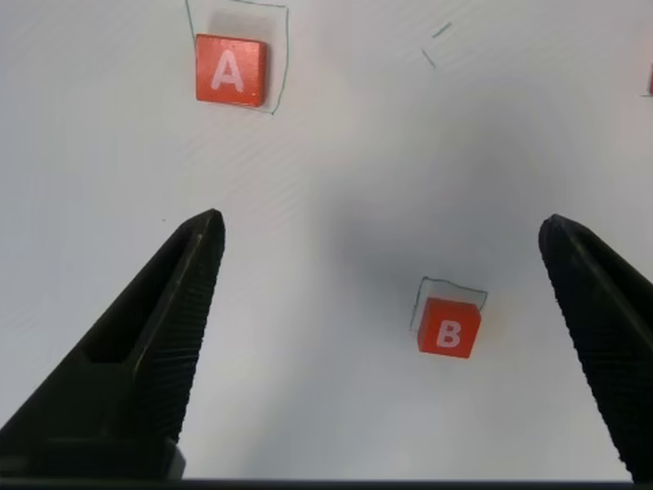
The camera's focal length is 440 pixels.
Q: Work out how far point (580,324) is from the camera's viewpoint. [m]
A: 0.103 meters
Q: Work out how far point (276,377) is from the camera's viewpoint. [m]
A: 0.283 meters
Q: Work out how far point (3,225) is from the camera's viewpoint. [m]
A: 0.256 meters
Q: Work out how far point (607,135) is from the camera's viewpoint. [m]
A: 0.215 meters
